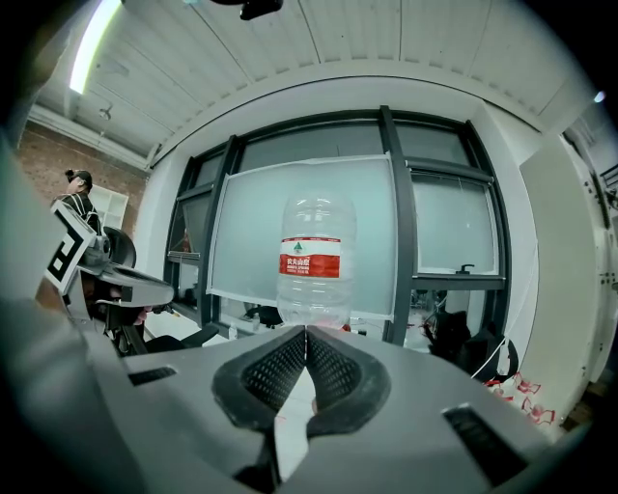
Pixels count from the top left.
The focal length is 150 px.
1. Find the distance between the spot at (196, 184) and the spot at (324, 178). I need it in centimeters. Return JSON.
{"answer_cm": 180.1}
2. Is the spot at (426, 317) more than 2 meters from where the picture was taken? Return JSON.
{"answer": false}
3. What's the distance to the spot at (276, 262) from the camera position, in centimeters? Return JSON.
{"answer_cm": 109.3}
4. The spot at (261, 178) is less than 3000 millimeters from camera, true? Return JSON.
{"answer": true}
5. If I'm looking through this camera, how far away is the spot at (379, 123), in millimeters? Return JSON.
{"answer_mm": 1016}
